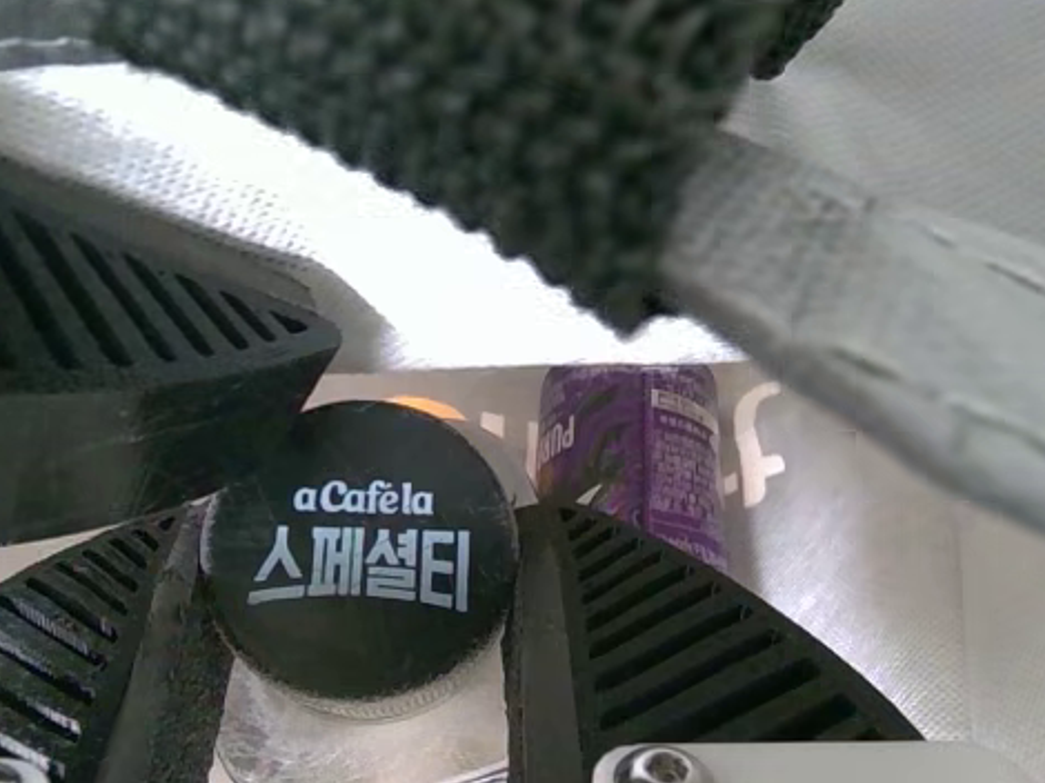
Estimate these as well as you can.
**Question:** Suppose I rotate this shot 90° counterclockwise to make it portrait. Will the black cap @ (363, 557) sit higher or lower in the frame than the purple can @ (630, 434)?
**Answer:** Lower.

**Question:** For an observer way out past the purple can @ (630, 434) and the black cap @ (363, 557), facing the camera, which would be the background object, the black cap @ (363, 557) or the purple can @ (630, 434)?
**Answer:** The black cap.

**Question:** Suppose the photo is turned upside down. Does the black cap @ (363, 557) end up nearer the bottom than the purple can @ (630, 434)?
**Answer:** No.

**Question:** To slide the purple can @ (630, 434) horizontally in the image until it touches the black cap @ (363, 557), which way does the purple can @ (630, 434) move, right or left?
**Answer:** Left.

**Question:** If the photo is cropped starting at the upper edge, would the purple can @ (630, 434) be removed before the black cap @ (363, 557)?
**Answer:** Yes.

